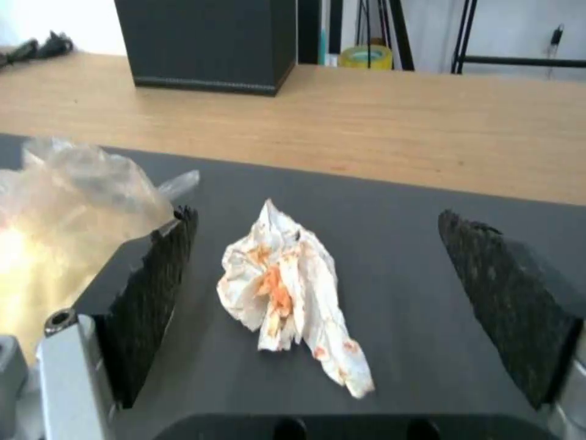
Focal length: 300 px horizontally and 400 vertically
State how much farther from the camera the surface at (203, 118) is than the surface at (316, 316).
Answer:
about 19.6 cm
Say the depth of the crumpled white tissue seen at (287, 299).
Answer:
about 13.6 cm
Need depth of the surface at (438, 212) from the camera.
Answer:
about 20.9 cm
